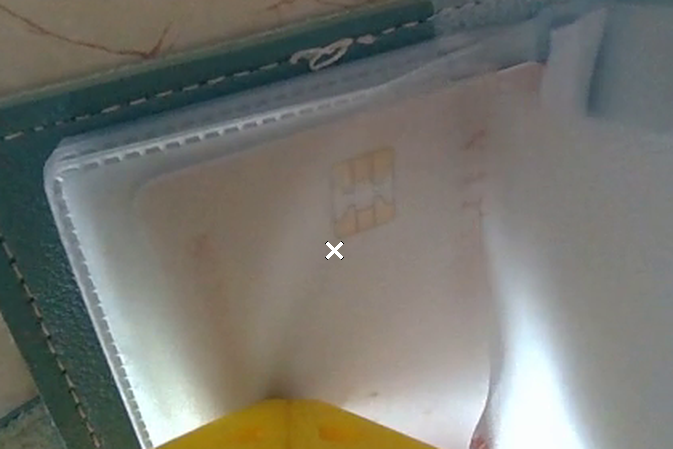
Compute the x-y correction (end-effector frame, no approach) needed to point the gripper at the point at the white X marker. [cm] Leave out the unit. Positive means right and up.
+0.6, +3.0

